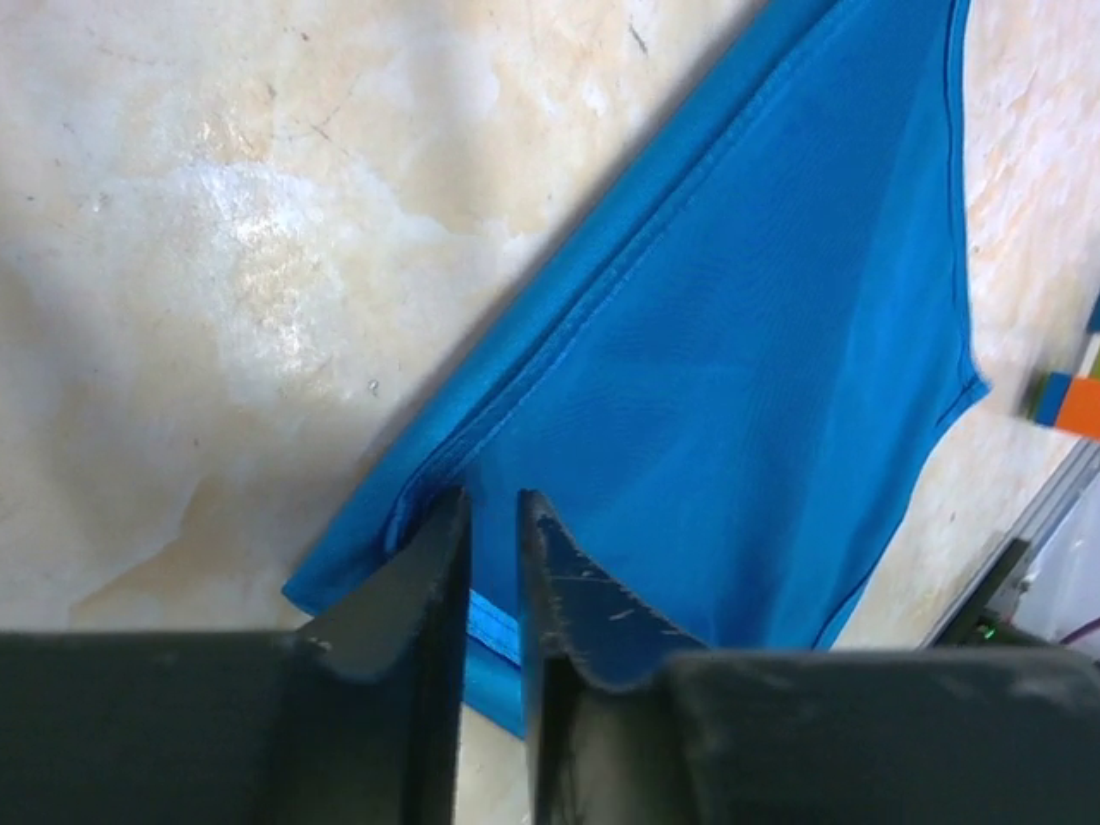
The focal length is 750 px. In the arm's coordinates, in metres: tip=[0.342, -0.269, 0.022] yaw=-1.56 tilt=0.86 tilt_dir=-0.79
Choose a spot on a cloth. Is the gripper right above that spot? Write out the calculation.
Cloth: pixel (714, 385)
Where the gripper would land: (476, 501)
Offset right in the image ≈ 0.082 m
Offset up in the image ≈ 0.009 m
Image right, in the arm's axes = (cos(yaw), sin(yaw)) = (cos(-1.56), sin(-1.56)) = (0.011, -1.000)
Image up, in the arm's axes = (-sin(yaw), cos(yaw)) = (1.000, 0.011)
Move = offset right * image right + offset up * image up = 0.082 * (0.011, -1.000) + 0.009 * (1.000, 0.011) = (0.010, -0.082) m
New position = tip + move = (0.342, -0.269) + (0.010, -0.082) = (0.352, -0.351) m
Length of the move = sqrt(0.010^2 + (-0.082)^2) = 0.083 m
Lined up (within 0.02 m)? 0.083 >= 0.02, so no
